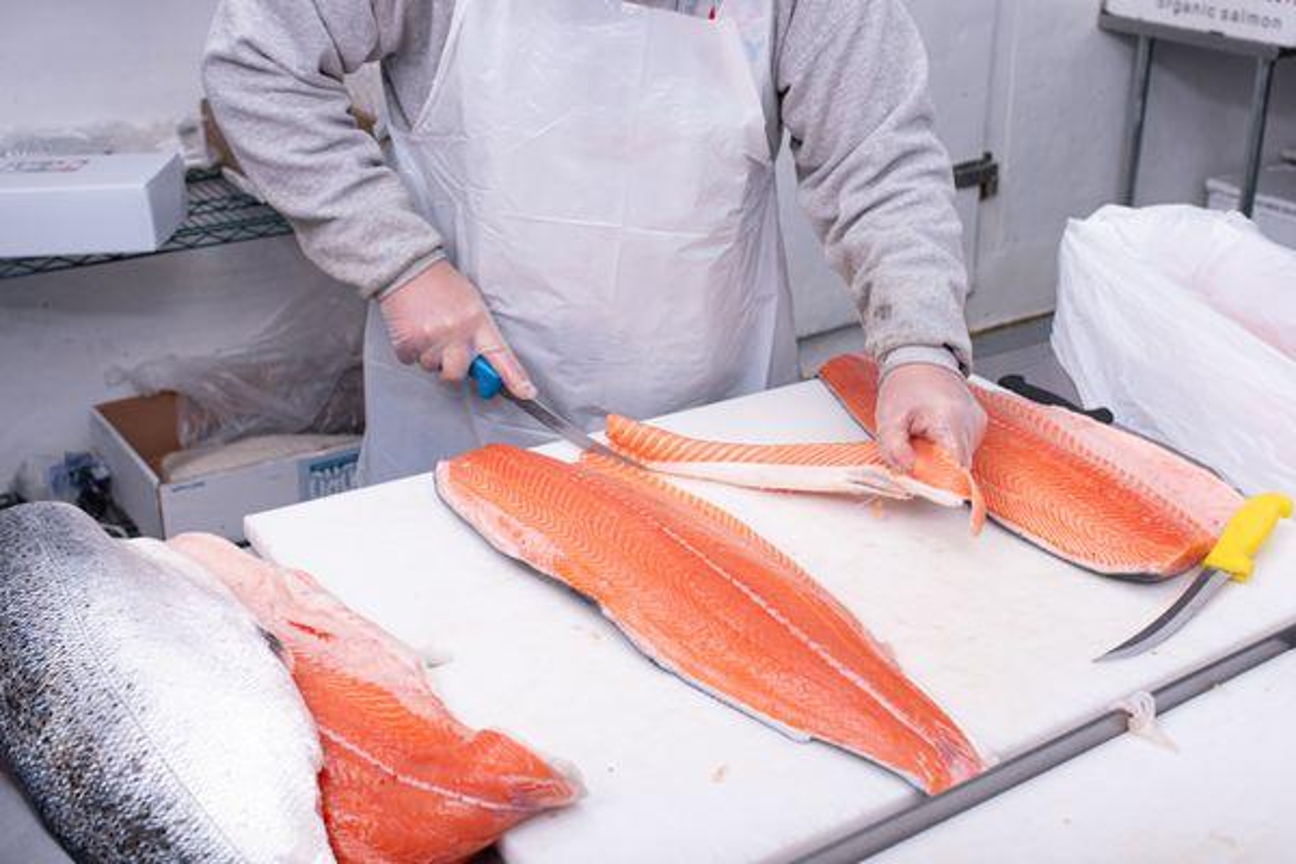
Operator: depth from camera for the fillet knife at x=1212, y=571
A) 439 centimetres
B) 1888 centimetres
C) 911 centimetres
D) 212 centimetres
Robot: D
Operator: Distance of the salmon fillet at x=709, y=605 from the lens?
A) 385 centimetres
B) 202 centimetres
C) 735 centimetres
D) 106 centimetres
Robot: B
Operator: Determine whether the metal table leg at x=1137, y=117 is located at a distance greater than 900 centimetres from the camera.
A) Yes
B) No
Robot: B
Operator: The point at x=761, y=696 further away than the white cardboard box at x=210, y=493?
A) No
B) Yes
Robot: A
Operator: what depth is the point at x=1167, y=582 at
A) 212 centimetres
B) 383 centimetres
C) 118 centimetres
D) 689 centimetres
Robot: A
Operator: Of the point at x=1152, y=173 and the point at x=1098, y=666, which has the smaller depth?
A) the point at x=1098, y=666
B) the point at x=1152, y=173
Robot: A
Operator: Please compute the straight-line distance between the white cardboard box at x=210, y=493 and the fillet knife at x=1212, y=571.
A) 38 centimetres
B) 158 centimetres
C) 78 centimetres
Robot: B
